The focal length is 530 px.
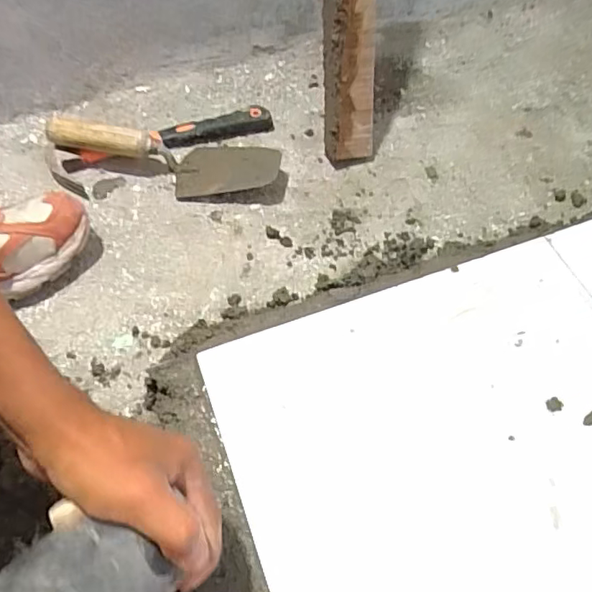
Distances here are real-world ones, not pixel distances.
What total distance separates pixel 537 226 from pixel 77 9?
61.5 centimetres

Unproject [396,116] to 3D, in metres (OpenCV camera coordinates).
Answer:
(0.142, -0.255, 0.746)

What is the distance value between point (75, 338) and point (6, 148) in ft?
1.057

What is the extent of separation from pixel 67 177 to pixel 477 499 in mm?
590

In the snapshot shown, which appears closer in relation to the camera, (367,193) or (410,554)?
(410,554)

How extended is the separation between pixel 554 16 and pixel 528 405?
0.741 meters

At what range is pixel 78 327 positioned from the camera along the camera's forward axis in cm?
57.3

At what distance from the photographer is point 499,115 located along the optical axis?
75.2 centimetres

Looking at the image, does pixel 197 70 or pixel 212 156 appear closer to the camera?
pixel 212 156

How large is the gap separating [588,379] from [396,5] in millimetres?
653

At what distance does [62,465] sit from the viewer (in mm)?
301

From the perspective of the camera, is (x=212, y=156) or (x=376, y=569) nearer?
(x=376, y=569)

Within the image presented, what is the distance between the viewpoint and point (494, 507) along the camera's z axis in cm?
44.0

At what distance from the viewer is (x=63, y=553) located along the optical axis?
287 millimetres

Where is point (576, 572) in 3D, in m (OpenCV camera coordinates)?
(0.223, 0.220, 0.413)

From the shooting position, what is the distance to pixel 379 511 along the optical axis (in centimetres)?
44.8

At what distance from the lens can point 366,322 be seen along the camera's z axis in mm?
530

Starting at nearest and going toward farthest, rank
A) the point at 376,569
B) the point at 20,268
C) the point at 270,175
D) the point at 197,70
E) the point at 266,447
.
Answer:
the point at 376,569
the point at 266,447
the point at 20,268
the point at 270,175
the point at 197,70

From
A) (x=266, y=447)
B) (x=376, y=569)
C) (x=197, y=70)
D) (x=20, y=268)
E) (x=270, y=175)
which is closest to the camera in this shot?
(x=376, y=569)

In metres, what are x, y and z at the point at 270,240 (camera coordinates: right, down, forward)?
(-0.030, -0.066, 0.621)

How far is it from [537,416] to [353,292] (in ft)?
0.705

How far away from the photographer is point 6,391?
0.982 feet

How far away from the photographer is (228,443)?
0.479m
